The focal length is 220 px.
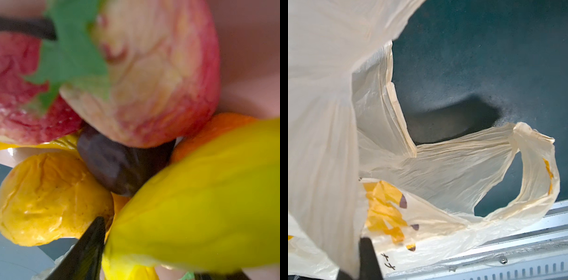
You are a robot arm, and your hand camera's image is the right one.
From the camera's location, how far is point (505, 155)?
0.985ft

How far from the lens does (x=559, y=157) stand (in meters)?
0.343

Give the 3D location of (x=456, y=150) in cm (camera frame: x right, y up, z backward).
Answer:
(3.0, -1.1, -29.3)

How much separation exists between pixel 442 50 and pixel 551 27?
4.45 inches

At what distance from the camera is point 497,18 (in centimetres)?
26.3

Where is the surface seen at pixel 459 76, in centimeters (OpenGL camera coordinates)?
(3.2, 6.8, -27.5)

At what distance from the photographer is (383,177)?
10.57 inches

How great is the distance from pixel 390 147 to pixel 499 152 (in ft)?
0.419

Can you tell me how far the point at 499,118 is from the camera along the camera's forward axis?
0.305 meters

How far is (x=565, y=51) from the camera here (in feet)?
0.964

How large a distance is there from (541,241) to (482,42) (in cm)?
28.3

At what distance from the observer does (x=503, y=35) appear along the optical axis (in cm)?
27.1

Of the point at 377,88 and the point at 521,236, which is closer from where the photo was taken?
the point at 377,88

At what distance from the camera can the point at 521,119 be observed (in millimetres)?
312

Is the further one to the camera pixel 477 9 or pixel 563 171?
pixel 563 171

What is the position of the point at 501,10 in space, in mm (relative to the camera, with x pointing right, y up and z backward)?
(72, 128, -261)

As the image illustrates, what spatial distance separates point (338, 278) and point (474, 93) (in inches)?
9.85

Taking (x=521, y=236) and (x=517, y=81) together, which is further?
(x=521, y=236)

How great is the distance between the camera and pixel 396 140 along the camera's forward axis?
0.269m

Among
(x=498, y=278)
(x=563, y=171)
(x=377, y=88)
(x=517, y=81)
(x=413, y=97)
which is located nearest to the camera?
(x=377, y=88)

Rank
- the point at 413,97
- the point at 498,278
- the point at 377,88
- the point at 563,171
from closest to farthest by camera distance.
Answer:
the point at 377,88
the point at 413,97
the point at 563,171
the point at 498,278

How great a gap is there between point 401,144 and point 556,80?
0.186 m

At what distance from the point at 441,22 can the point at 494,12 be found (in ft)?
0.177
